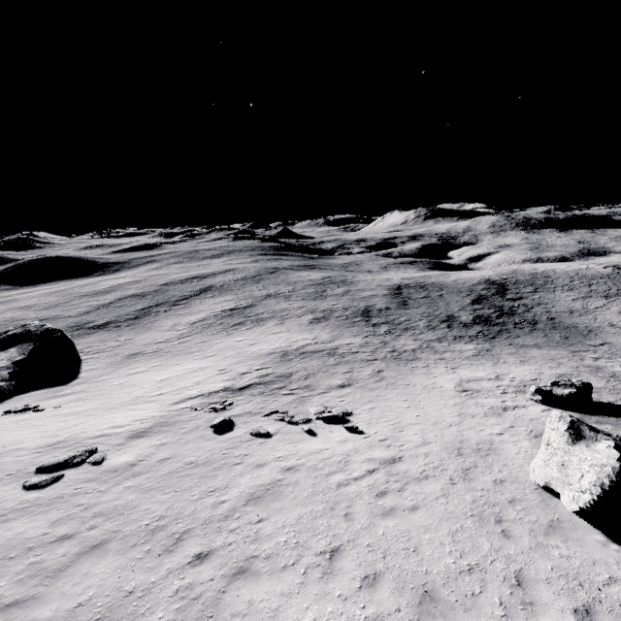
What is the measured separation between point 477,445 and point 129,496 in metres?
13.2

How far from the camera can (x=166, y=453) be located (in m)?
13.2

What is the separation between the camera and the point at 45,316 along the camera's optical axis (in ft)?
205

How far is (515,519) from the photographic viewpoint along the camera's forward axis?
8.58 m

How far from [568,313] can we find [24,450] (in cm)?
5797

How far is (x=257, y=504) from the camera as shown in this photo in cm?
960

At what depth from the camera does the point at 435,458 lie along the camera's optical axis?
11.9m

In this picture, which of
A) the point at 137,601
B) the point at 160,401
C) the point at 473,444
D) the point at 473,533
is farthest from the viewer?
the point at 160,401

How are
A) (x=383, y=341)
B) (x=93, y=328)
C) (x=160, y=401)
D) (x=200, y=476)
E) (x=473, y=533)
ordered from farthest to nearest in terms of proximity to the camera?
(x=93, y=328) → (x=383, y=341) → (x=160, y=401) → (x=200, y=476) → (x=473, y=533)

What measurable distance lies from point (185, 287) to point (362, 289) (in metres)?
43.9

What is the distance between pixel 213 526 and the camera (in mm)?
8742

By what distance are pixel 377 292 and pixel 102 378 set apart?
146 feet

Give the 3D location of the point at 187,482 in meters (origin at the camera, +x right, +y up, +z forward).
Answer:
(-4.32, -6.06, 10.92)

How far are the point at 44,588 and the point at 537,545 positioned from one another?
460 inches

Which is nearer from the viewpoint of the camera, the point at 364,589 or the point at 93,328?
the point at 364,589

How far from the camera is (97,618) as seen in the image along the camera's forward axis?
6.34m

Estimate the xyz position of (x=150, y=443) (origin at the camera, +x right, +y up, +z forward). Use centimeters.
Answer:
(-731, -611, 1423)

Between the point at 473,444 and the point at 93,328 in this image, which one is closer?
the point at 473,444

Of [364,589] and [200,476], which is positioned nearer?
[364,589]

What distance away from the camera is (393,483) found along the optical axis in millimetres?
10312

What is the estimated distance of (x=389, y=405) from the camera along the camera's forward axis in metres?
18.3

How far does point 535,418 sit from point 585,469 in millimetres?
8814

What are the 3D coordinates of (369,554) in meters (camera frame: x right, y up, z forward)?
(1.44, -5.97, 7.60)
